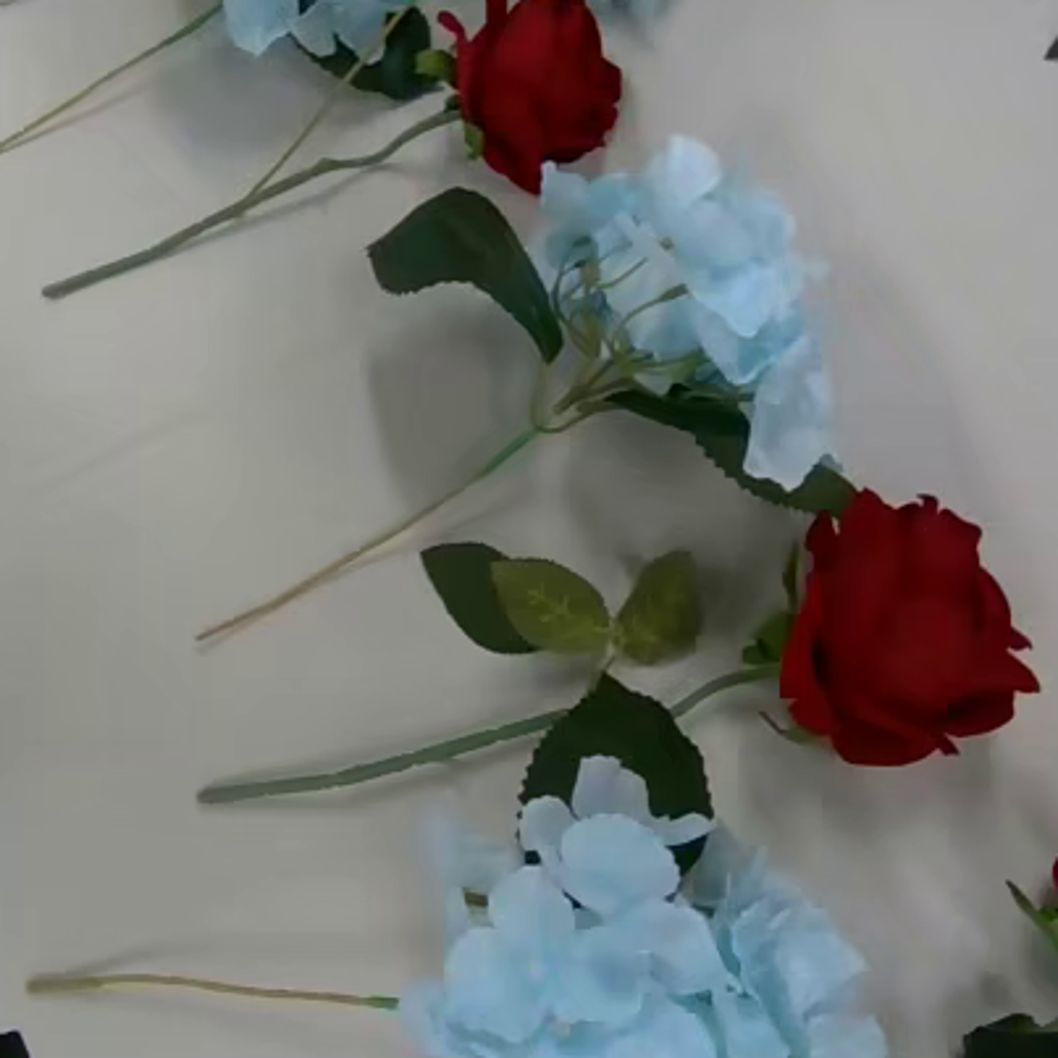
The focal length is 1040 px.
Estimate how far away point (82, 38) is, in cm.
61.1
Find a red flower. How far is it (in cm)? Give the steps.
Position in the image: (901, 628)
Edge pixels: (838, 520), (944, 754)
Span in the image = √((944 - 838)² + (754 - 520)²) = 257 px
True span ≈ 8.2 cm
Distance = focal length × true span / span in the image = 1040 × 8.2 / 257 = 33.2 cm
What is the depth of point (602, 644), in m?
0.386
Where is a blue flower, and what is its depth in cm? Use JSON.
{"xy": [655, 1022], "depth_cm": 25.5}
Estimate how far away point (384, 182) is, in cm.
51.0
